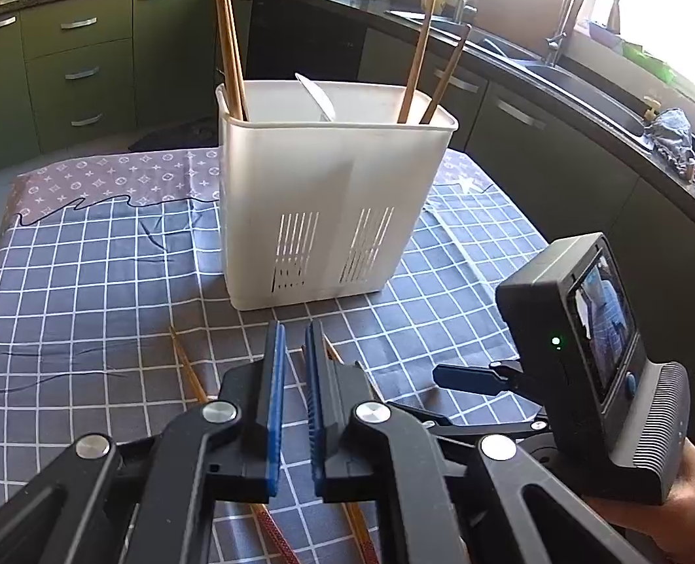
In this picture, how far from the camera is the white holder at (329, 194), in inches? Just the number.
9.3
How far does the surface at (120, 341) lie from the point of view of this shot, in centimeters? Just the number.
25.5
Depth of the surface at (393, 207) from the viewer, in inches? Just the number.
10.5
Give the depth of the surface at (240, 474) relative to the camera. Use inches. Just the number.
2.8
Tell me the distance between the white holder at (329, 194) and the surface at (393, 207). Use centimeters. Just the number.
5.1
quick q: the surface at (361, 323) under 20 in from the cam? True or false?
true
